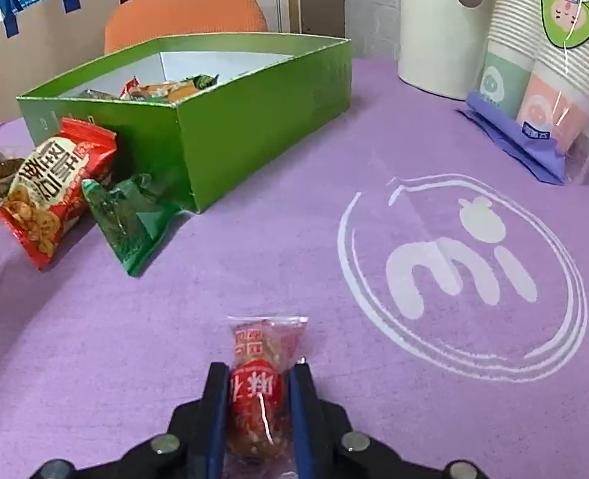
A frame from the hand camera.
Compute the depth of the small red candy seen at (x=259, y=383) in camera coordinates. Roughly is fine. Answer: Around 10 cm.
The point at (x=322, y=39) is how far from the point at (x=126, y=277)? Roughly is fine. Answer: Just about 27 cm.
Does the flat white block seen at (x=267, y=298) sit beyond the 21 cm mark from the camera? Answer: There isn't a flat white block in this view.
